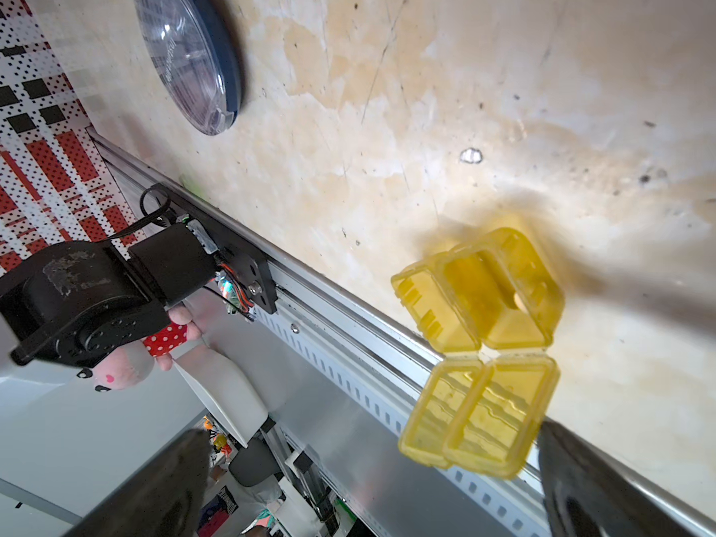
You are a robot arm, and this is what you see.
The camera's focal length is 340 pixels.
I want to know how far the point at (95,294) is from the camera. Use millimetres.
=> Looks like 258 millimetres.
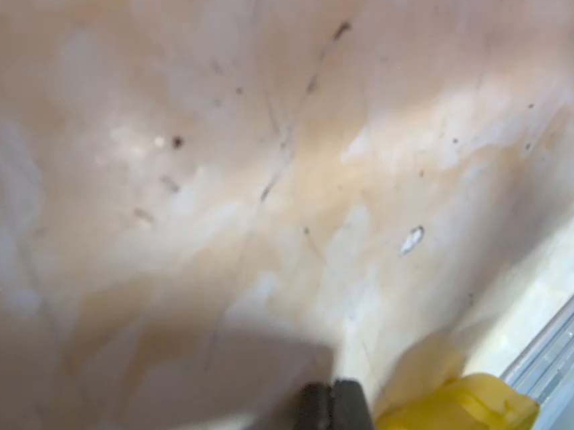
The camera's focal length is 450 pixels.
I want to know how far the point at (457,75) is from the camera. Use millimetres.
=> Looks like 83 millimetres.
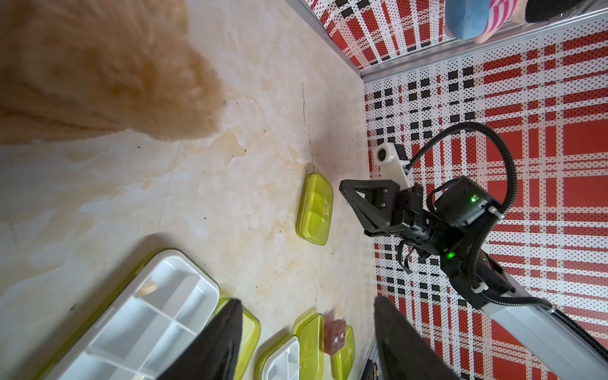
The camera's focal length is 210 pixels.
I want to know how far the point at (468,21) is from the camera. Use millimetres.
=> Looks like 322 millimetres.
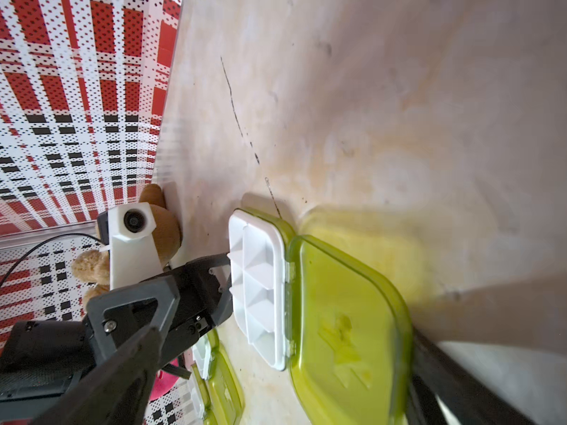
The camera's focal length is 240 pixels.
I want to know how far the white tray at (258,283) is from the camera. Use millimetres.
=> Looks like 154 millimetres.
